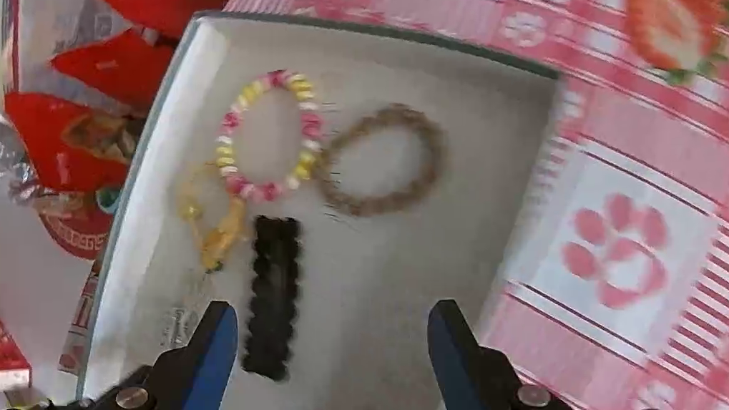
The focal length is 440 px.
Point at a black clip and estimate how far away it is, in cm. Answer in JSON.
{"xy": [275, 297], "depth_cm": 21.4}
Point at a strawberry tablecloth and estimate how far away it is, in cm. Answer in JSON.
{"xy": [664, 57], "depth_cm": 14.7}
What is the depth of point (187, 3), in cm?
46.5
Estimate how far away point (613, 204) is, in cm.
15.5
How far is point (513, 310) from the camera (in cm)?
17.0
